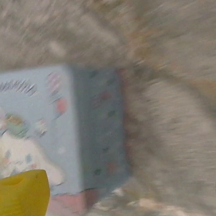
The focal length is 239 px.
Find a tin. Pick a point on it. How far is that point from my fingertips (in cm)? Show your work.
Where the fingertips would meet: at (132, 179), depth ≈ 9.3 cm
Tin: at (50, 126), depth ≈ 20.0 cm
Forward = object depth − fingertip depth = 20.0 − 9.3 = 10.7 cm
Right of the fingertips ≈ -6.8 cm
Down from the fingertips ≈ -0.5 cm
Total distance = √(forward² + right² + down²) = √(10.7² + (-6.8)² + (-0.5)²) = 12.7 cm
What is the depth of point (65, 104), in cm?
18.7
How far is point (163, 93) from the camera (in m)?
0.225
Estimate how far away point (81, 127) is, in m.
0.194
